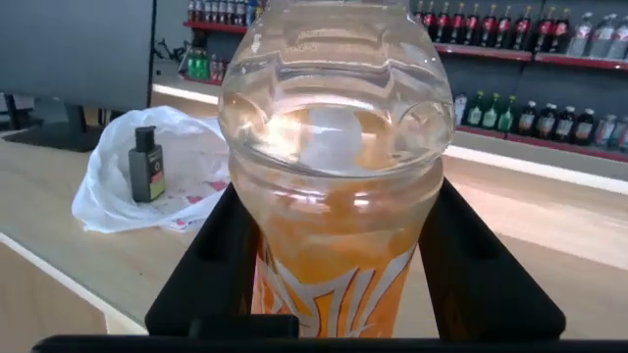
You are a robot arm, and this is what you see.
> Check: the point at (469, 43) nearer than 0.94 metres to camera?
no
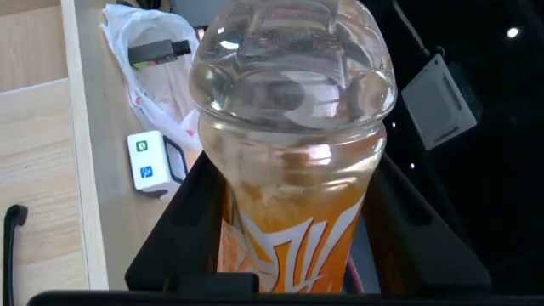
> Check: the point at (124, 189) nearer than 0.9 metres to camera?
yes
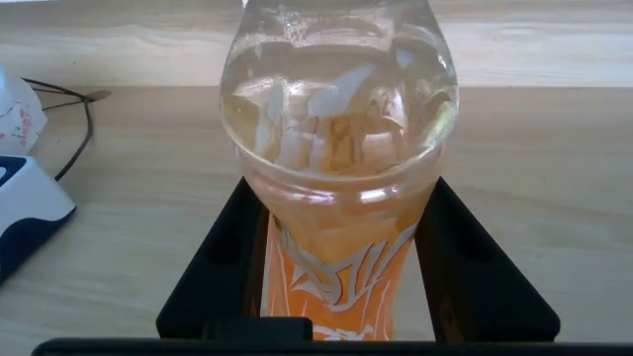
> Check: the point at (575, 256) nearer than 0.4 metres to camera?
yes
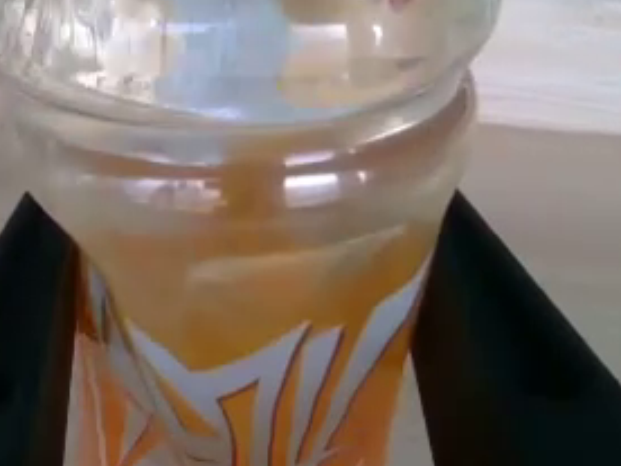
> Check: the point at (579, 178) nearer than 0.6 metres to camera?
yes
